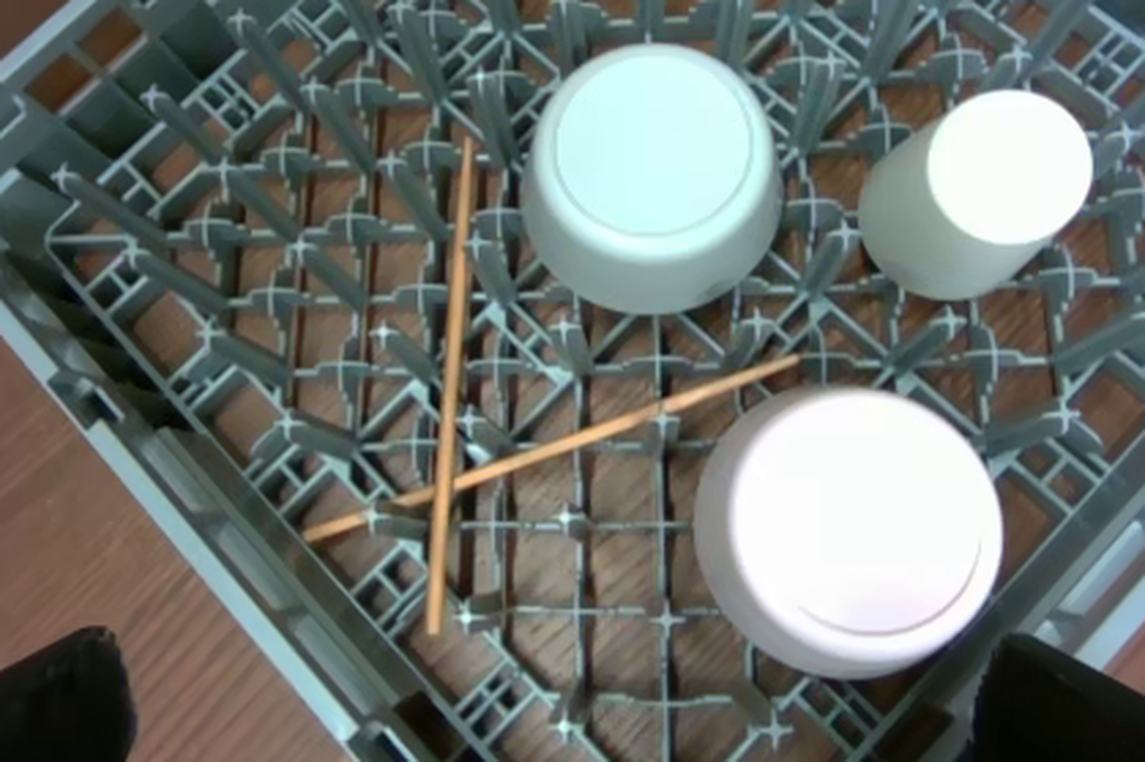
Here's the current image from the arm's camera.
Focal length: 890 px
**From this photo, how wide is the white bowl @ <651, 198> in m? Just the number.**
0.101

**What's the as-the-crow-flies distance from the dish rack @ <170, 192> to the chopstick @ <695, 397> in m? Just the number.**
0.296

